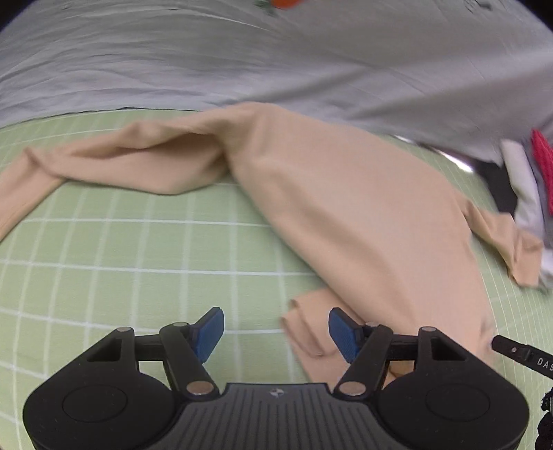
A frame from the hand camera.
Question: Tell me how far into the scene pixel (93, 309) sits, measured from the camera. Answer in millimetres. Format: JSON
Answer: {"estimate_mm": 126}

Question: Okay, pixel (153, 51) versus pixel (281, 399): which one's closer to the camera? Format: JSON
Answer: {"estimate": "pixel (281, 399)"}

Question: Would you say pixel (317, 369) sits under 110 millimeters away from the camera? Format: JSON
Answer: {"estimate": false}

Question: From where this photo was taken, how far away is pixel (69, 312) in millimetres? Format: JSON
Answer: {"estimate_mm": 120}

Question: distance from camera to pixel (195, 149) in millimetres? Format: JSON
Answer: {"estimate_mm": 208}

